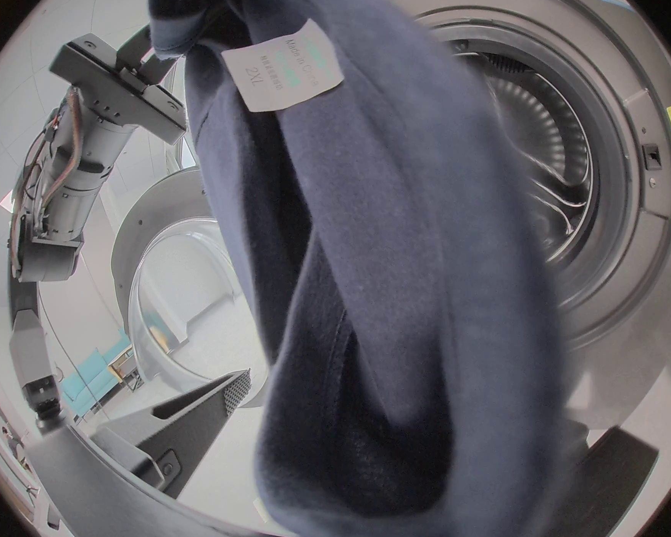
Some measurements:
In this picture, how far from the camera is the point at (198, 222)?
252 mm

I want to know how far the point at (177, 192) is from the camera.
236 mm

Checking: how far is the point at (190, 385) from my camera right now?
293 mm

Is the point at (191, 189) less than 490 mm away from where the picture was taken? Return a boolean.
true

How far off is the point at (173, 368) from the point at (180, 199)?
303 mm

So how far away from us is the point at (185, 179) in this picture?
234 mm

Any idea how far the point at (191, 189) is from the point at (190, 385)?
351 mm

